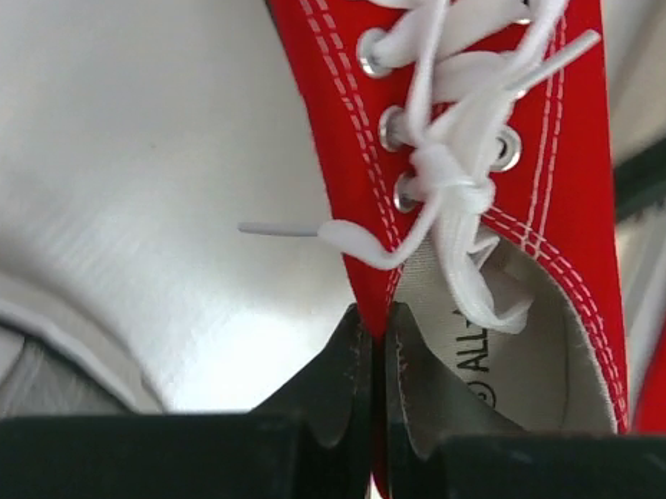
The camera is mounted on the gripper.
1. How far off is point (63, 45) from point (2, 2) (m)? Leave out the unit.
0.017
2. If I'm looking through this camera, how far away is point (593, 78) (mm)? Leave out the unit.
114
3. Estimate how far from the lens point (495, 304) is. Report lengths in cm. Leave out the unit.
12.7
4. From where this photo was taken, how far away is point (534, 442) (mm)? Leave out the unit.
32
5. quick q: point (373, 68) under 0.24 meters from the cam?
Yes
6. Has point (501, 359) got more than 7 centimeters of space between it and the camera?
Yes
